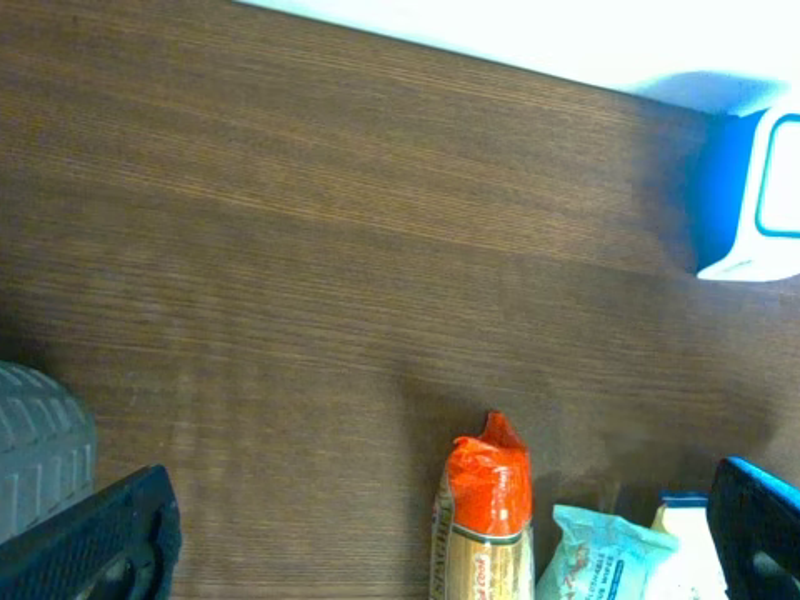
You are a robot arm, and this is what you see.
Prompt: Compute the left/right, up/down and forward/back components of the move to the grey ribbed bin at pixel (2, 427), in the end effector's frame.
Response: left by 7.6 inches, down by 3.1 inches and forward by 4.4 inches

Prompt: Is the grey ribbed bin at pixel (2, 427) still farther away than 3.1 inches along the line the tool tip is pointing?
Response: yep

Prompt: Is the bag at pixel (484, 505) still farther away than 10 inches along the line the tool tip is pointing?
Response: nope

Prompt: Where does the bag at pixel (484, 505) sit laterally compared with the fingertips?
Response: right by 0.9 inches

